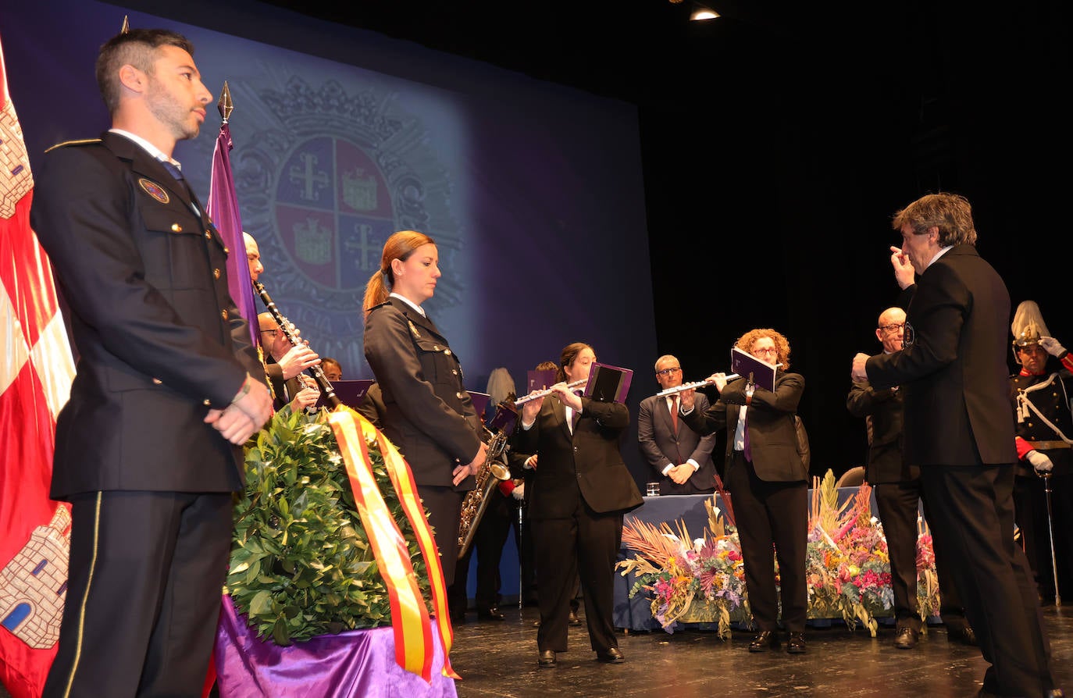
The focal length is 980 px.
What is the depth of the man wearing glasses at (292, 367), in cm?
343.9
